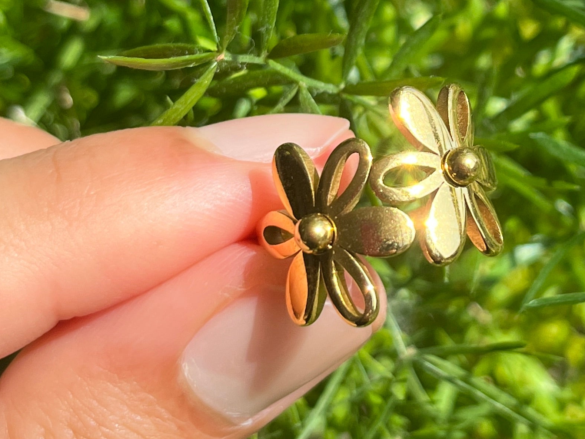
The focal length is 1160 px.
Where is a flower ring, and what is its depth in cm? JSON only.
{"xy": [331, 233], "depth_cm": 9.8}
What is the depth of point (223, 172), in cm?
11.2
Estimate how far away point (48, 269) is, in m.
0.112
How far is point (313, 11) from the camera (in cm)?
12.8
